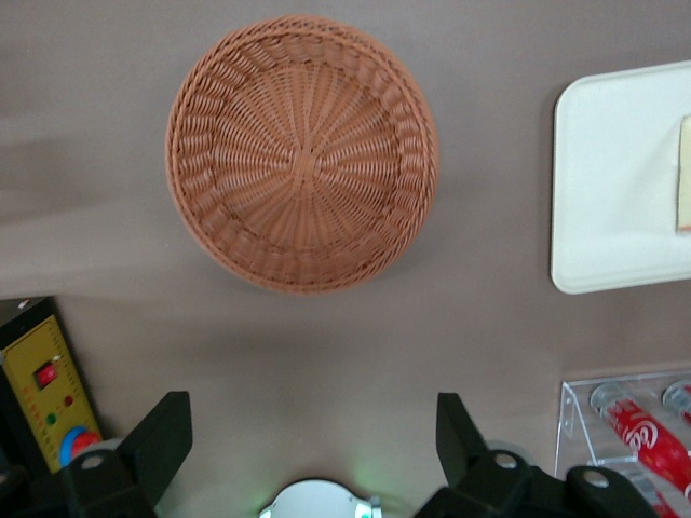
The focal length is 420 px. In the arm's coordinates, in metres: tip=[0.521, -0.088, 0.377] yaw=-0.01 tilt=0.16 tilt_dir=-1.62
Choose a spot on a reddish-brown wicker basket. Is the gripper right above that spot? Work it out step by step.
Reddish-brown wicker basket: at (303, 155)
Going straight down, the gripper lands at: (338, 211)
Error right in the image ≈ -0.039 m
Error up in the image ≈ 0.065 m
Image right, in the arm's axes = (cos(yaw), sin(yaw)) = (cos(-0.01), sin(-0.01)) = (1.000, -0.010)
Image up, in the arm's axes = (-sin(yaw), cos(yaw)) = (0.010, 1.000)
Move = error right * image right + error up * image up = -0.039 * (1.000, -0.010) + 0.065 * (0.010, 1.000) = (-0.038, 0.065) m
Target = tip + move = (0.521, -0.088) + (-0.038, 0.065) = (0.483, -0.023) m
Distance to move = sqrt((-0.038)^2 + 0.065^2) = 0.075 m
Lined up (within 0.02 m)? 0.075 >= 0.02, so no
